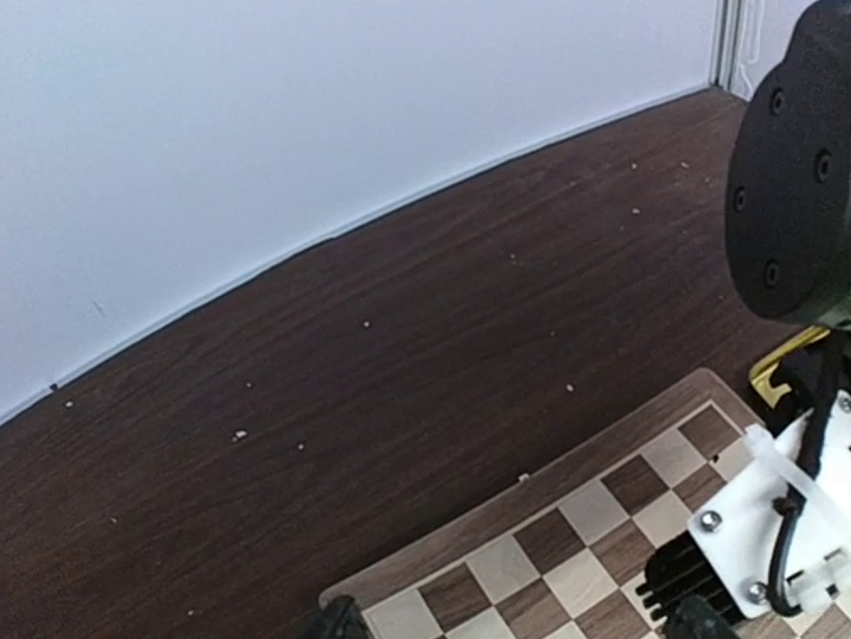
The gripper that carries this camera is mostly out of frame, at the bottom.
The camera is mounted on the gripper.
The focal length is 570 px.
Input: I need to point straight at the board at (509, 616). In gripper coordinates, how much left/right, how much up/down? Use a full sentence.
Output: It's 0.4 cm to the left and 16.2 cm down in the gripper's frame.
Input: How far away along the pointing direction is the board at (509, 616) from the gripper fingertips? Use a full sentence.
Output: The remaining forward travel before the fingers are even with the board at (509, 616) is 12.6 cm.
